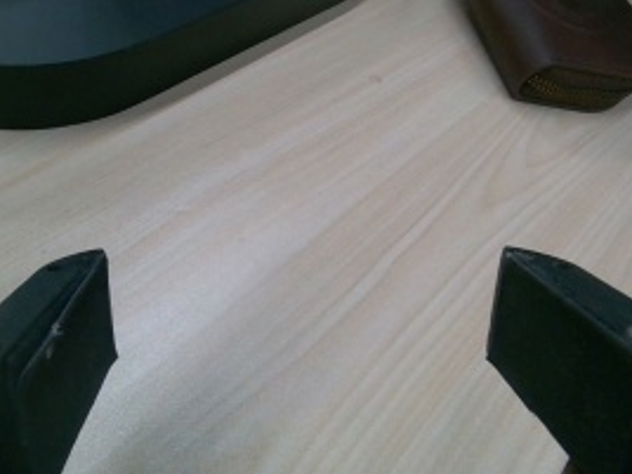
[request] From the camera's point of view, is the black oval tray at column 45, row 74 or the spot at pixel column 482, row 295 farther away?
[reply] spot at pixel column 482, row 295
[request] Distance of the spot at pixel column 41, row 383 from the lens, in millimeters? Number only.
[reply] 66
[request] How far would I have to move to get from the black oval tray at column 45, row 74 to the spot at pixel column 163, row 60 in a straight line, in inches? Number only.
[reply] 1.9
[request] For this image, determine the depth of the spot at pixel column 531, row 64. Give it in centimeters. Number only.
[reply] 26.2
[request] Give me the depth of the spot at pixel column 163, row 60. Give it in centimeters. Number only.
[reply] 19.6
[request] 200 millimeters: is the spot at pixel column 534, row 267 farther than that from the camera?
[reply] No.
